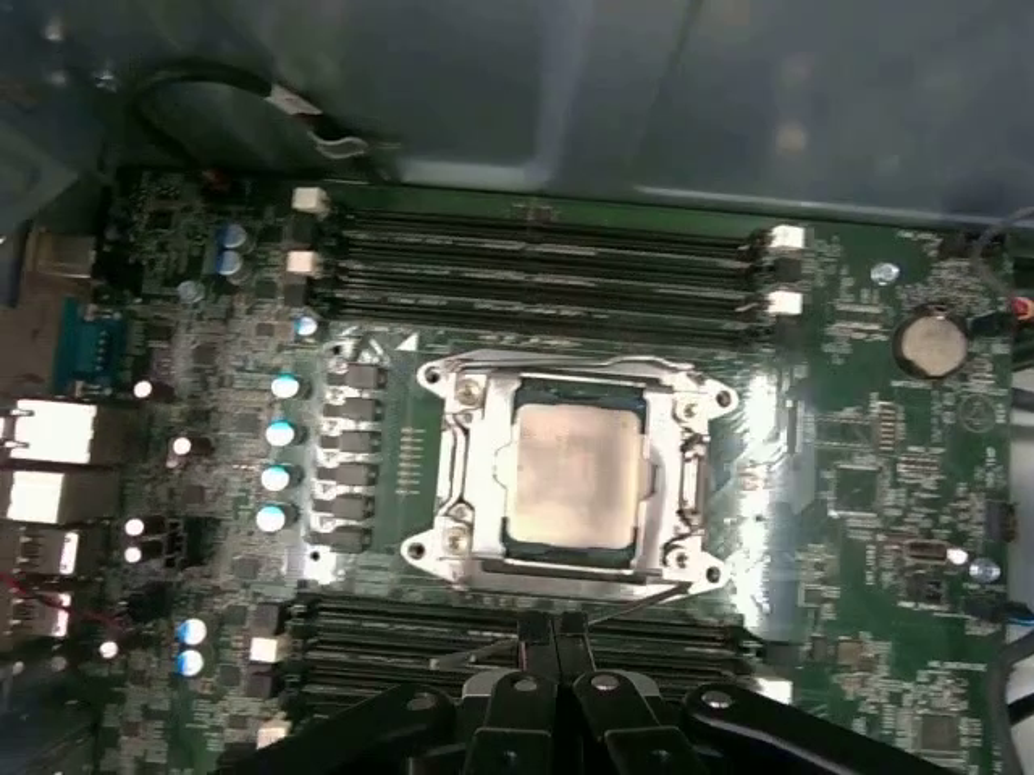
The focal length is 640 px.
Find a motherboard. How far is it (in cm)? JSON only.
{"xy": [437, 412], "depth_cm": 20.5}
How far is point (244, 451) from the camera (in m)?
0.204
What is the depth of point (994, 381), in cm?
20.9
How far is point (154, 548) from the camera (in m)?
0.197
